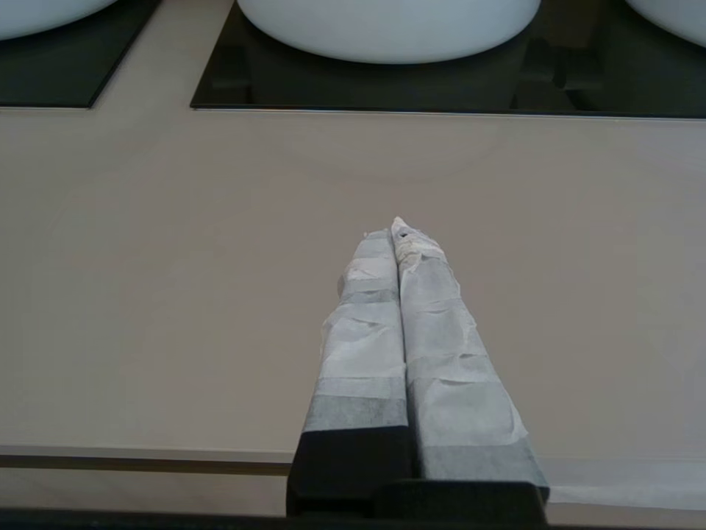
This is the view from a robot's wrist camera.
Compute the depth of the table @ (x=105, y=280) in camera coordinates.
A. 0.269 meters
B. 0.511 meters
A.
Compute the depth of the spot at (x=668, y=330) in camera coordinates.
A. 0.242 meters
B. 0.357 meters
A.
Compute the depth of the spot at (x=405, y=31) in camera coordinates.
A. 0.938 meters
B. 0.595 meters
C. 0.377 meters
C.
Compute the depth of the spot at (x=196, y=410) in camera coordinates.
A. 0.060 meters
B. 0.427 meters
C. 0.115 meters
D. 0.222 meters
D.
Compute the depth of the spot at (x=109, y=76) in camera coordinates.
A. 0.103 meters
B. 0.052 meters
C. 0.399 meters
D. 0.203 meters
C.
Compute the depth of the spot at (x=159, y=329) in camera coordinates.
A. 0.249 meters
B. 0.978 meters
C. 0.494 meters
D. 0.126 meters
A.
